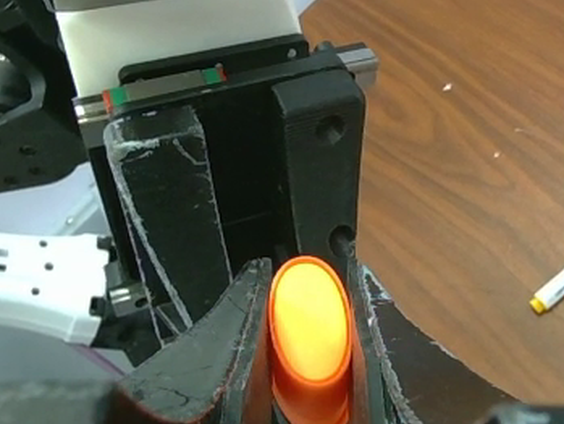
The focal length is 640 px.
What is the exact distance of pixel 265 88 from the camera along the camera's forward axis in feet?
0.514

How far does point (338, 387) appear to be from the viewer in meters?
0.111

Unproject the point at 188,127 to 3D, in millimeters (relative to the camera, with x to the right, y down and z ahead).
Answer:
(-21, -19, 146)

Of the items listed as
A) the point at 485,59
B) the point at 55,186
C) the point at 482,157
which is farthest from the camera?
the point at 55,186

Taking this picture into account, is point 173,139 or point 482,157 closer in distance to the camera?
point 173,139

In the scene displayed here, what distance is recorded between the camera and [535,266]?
0.442 metres

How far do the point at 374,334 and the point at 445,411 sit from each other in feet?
0.102

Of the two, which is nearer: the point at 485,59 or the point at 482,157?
the point at 482,157

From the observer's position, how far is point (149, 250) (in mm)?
156

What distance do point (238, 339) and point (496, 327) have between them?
0.380m

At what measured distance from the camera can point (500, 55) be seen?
535 mm

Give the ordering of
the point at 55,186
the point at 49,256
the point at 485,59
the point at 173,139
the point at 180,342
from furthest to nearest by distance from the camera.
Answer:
the point at 55,186, the point at 485,59, the point at 49,256, the point at 173,139, the point at 180,342

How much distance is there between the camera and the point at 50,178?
265 mm

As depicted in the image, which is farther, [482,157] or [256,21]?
[482,157]

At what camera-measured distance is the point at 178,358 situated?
9.0 centimetres

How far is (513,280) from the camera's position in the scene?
44.6cm

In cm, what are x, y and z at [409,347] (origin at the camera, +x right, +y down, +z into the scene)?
(1.9, 2.0, 9.3)

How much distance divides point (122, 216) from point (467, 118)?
402 millimetres

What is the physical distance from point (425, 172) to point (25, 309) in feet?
1.045

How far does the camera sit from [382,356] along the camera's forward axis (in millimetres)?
90

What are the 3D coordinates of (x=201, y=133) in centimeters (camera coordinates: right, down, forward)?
(-1.8, -1.8, 14.6)

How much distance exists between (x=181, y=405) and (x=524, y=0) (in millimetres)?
565

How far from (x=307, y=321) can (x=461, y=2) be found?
54.1 cm
